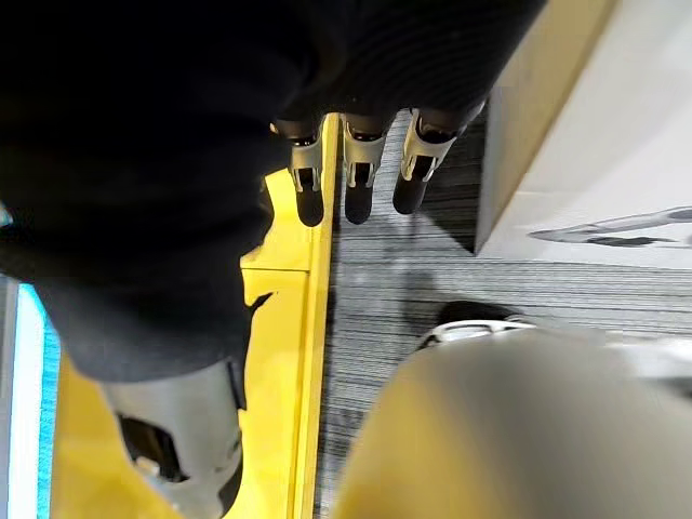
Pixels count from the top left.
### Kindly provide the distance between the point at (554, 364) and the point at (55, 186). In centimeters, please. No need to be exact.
It comes to 17cm.

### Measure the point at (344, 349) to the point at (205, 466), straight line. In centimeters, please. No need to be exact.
That's roughly 54cm.

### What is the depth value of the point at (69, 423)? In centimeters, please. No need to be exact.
About 50cm.

